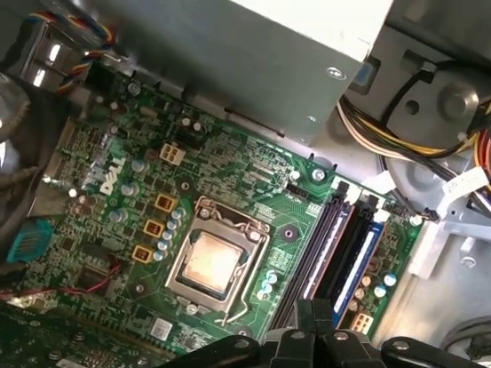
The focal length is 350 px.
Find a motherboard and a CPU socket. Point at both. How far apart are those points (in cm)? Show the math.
Motherboard: at (194, 227), depth ~ 22.8 cm
CPU socket: at (225, 244), depth ~ 22.8 cm
Difference in the image plane ~ 2.3 cm
Depth difference = 22.8 - 22.8 = 0.0 cm
Distance = sqrt(difference in the image plane**2 + depth difference**2) = sqrt(2.3**2 + 0.0**2) = 2.3 cm
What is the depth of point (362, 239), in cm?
21.8
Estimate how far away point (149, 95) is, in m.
0.226
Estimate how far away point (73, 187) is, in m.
0.228
